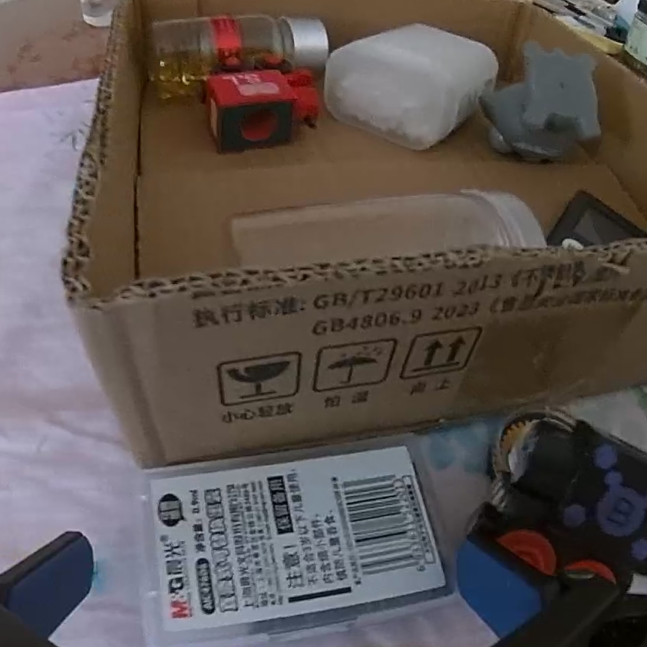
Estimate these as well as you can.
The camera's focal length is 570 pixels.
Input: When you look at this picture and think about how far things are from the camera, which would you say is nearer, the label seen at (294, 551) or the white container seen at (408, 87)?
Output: label
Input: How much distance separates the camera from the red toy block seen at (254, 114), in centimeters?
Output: 22.9
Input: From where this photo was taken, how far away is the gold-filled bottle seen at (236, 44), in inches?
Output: 9.6
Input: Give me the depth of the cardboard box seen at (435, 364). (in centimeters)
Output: 14.9
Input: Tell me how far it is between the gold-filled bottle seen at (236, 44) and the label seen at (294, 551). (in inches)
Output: 9.3
